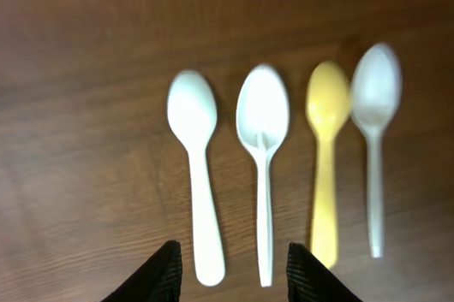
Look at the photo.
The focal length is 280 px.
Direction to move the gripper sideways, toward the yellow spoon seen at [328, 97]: right.
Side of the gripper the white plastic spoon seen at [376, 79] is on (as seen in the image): right
